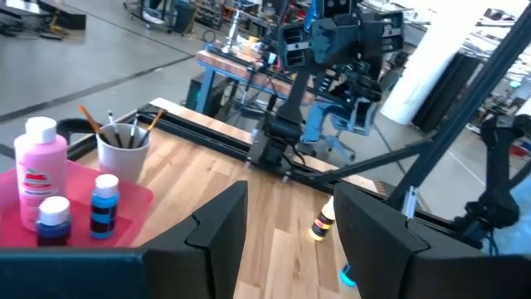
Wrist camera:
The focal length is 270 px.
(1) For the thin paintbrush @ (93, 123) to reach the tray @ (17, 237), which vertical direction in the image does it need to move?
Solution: down
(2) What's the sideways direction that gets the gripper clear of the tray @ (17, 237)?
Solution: right
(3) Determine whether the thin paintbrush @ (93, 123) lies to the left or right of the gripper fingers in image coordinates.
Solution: left
